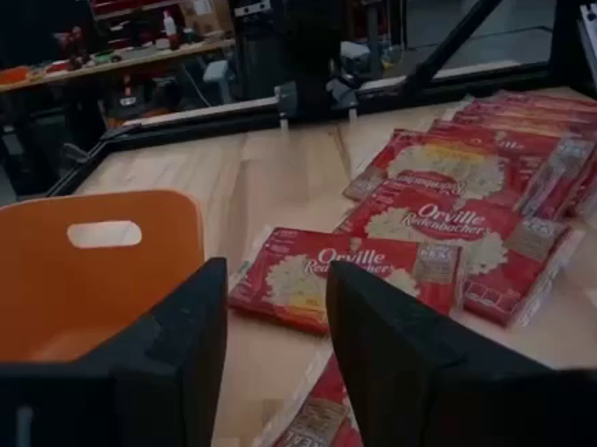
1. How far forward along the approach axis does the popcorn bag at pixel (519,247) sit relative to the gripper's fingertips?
20.8 cm.
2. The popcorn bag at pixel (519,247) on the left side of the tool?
No.
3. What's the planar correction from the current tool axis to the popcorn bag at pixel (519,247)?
Right: 19.9 cm, then down: 9.0 cm.
